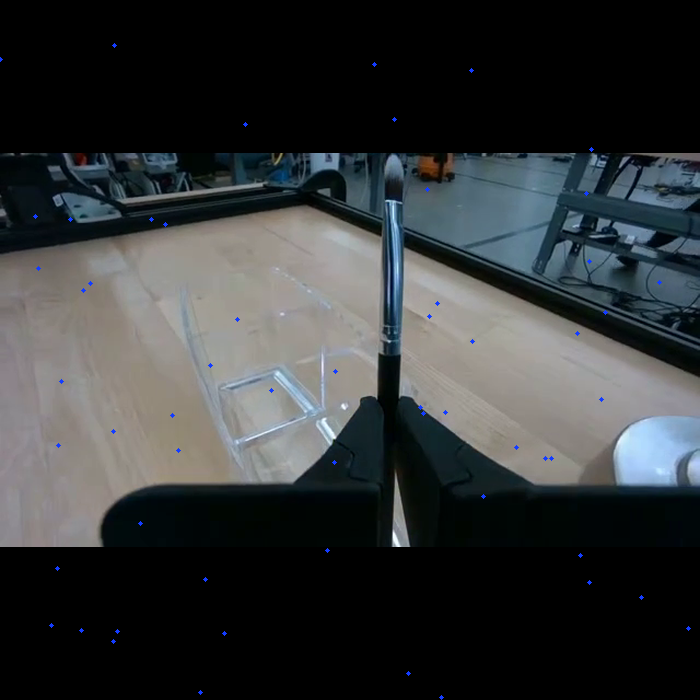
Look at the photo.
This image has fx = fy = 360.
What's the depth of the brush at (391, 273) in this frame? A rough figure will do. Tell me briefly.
Roughly 10 centimeters from the viewpoint.
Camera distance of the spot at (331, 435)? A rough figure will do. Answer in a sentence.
I'd estimate 21 centimeters.
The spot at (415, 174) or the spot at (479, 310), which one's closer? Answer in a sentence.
The nearer one is the spot at (479, 310).
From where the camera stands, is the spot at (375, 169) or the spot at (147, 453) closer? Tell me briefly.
Should be the spot at (147, 453).
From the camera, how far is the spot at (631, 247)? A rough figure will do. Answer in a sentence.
It's roughly 224 centimeters from the lens.
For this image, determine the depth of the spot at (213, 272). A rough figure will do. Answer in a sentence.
The spot at (213, 272) sits about 38 centimeters away.
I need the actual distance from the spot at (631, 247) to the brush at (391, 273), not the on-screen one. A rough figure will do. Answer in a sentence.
They're about 286 centimeters apart.
